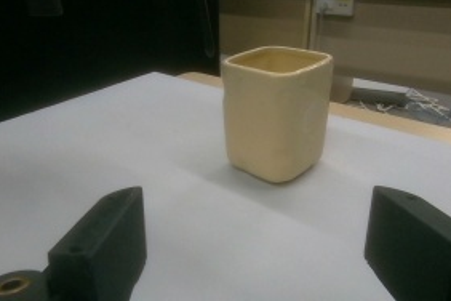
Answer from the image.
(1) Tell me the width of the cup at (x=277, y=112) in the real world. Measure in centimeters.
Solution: 10 cm
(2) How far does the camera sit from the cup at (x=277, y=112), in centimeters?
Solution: 29 cm
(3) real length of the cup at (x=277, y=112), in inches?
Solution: 6 in
